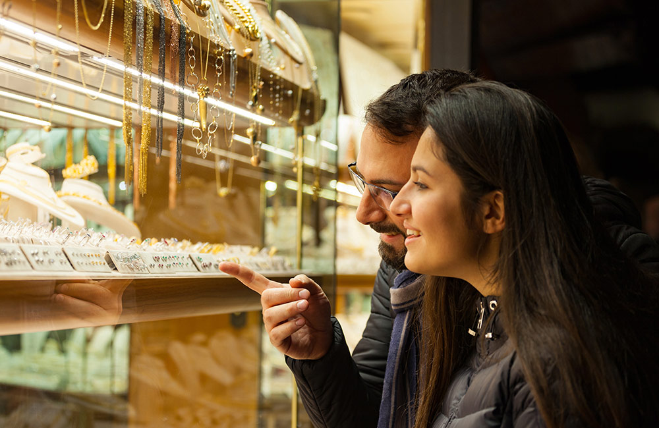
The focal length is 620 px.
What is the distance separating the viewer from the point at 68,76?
2.89ft

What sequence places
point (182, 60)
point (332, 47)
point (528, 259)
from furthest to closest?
1. point (332, 47)
2. point (182, 60)
3. point (528, 259)

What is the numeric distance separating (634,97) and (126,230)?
7.64ft

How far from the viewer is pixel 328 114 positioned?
5.51ft

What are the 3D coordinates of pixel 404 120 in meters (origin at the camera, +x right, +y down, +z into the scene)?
(0.14, -0.17, 1.10)

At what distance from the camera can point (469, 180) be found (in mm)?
800

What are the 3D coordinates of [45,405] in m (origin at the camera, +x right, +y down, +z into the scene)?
(-0.47, 0.32, 1.02)

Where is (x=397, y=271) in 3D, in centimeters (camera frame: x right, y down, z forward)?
(14, 12, 128)

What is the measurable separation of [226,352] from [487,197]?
3.00 ft

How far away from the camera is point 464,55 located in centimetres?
243

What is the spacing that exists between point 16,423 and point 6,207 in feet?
1.13

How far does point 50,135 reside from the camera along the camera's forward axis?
0.95 metres

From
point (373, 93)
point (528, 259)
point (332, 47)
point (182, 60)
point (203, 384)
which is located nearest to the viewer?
point (528, 259)

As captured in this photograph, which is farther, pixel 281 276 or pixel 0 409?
pixel 281 276

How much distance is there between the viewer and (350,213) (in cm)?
240

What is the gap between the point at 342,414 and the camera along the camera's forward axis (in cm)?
113

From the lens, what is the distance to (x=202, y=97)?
103 cm

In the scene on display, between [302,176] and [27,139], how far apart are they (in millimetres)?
800

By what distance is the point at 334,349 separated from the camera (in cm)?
110

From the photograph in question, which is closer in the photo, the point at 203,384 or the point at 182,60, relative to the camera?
the point at 182,60

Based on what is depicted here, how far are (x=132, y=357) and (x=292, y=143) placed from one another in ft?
2.05

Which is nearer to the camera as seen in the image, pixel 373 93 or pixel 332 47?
pixel 332 47

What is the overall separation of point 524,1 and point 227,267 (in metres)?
2.24
